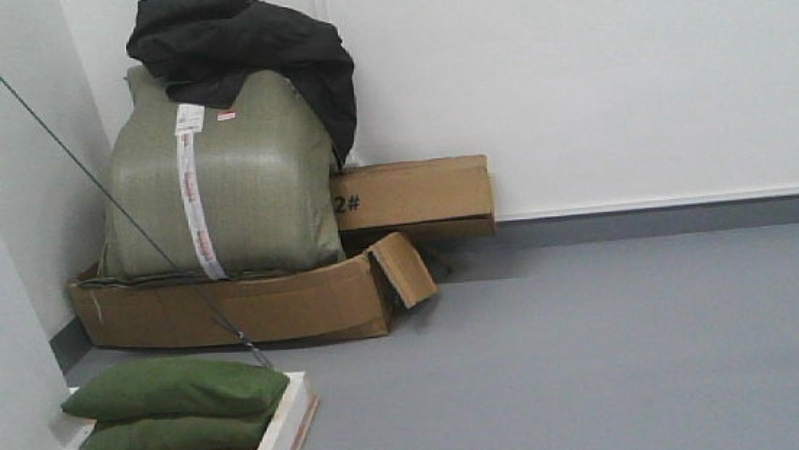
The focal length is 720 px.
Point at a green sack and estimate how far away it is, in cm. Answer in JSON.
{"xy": [195, 386], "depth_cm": 157.5}
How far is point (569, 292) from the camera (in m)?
2.168
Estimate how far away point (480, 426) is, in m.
1.637
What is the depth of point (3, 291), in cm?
153.1
